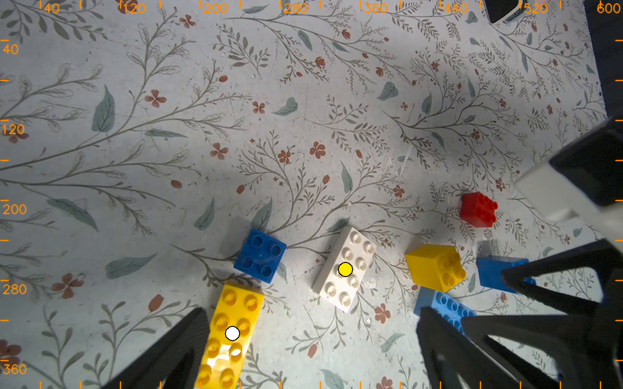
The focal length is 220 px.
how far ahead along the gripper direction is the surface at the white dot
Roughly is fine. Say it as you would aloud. four centimetres
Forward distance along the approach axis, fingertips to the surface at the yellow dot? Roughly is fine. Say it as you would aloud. eight centimetres
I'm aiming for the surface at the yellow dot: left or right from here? right
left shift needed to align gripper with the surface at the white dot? yes
